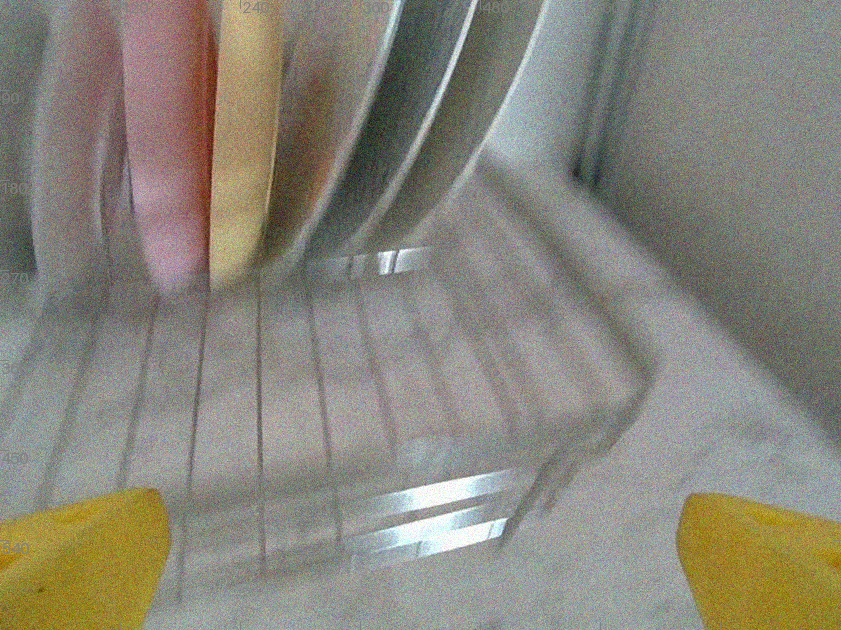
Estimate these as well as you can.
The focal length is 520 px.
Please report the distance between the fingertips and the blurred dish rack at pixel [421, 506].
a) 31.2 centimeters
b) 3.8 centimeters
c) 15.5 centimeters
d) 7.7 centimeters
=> c) 15.5 centimeters
